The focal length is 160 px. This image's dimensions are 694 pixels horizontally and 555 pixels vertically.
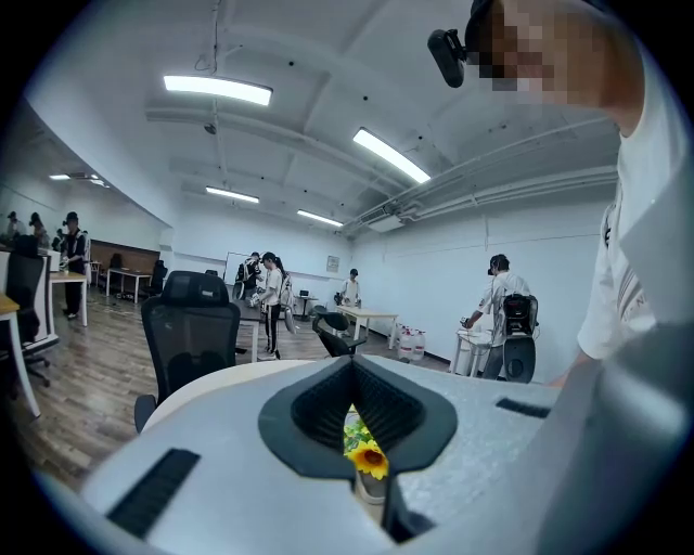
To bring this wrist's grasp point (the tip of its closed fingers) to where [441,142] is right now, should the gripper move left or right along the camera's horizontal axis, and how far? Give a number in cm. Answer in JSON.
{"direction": "right", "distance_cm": 157.5}

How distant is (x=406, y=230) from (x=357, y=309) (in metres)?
2.47

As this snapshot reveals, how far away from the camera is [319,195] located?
13.923ft

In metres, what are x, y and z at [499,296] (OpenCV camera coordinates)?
(1.559, 0.211, 1.331)

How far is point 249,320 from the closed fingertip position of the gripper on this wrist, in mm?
1800

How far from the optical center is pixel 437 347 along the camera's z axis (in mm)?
2965

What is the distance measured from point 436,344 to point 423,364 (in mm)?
579

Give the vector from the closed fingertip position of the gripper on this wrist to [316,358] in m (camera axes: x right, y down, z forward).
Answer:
(-0.549, 1.338, 2.460)

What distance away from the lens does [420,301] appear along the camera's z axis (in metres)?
3.53

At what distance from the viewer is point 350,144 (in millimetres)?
2545

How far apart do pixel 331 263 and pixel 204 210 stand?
15.078ft

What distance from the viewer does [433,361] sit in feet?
9.30

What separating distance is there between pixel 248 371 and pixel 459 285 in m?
3.41

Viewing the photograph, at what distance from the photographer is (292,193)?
4.06 meters

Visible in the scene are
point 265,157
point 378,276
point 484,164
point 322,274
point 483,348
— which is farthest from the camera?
point 322,274

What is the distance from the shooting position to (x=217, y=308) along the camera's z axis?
0.76 m

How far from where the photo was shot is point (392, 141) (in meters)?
2.37

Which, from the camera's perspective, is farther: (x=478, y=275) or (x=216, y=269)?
(x=216, y=269)

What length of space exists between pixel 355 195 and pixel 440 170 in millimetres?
2155

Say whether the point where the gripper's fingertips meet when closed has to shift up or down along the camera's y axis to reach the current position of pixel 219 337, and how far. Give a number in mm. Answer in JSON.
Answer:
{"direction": "down", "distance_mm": 289}

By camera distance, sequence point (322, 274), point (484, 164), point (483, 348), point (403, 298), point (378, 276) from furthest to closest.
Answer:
1. point (322, 274)
2. point (378, 276)
3. point (403, 298)
4. point (484, 164)
5. point (483, 348)

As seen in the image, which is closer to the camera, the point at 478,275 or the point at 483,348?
the point at 483,348

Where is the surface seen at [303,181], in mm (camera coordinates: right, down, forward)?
(-1120, -2357, 3673)

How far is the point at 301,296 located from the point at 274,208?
2.88m

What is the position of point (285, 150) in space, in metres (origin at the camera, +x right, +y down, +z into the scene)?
(-1.125, -2.277, 2.423)

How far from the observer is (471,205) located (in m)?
2.32

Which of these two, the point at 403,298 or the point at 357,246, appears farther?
the point at 357,246
